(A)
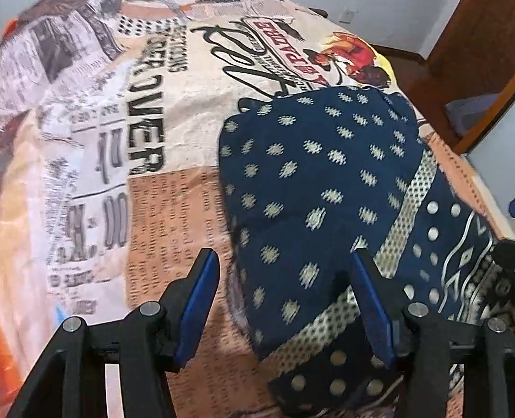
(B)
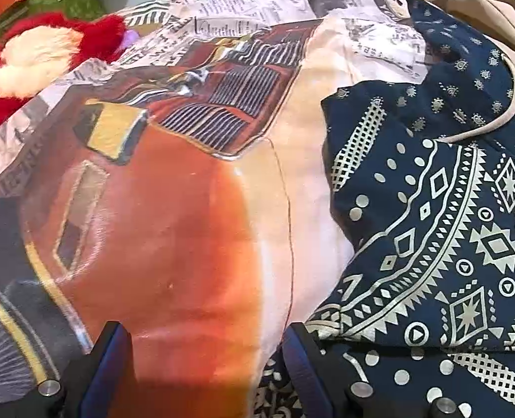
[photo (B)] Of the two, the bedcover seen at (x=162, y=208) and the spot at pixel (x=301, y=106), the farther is the spot at pixel (x=301, y=106).
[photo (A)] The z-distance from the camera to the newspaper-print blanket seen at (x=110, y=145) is 271 mm.
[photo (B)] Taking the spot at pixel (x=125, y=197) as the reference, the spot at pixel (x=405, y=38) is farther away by 99 mm.
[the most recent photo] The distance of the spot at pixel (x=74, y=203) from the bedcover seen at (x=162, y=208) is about 39 mm.
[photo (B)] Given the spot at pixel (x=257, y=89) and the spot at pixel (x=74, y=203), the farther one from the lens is the spot at pixel (x=257, y=89).
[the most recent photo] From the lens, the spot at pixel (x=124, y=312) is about 106 mm away.
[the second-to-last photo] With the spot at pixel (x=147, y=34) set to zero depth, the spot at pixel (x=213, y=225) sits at -156 mm.
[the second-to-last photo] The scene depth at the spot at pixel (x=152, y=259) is 231 mm.
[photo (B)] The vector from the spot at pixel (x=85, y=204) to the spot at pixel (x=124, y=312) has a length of 49 mm.
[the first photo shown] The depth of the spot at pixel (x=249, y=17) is 407 mm.
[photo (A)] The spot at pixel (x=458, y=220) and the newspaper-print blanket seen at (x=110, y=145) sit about 330 mm from each other.
